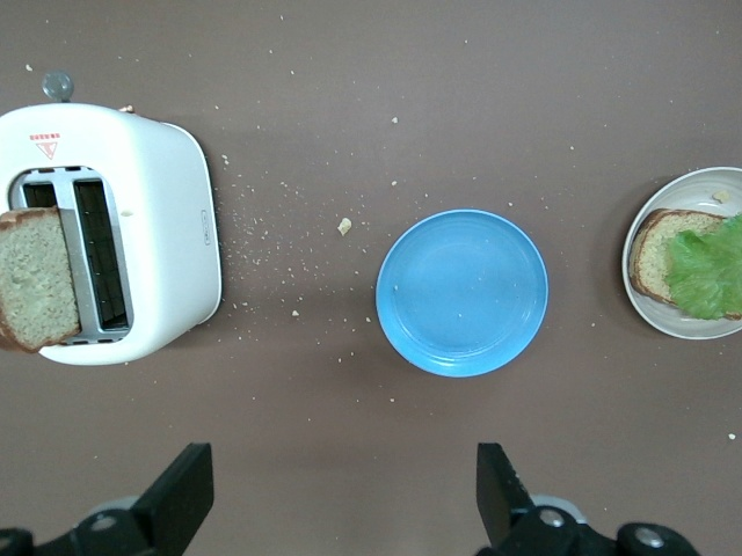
After the wrist spins the camera 360 degrees about its viewing axis, where does the toaster appear, left or right?
Left.
Which side of the image centre is crowded by the toaster, left or right?
Left.
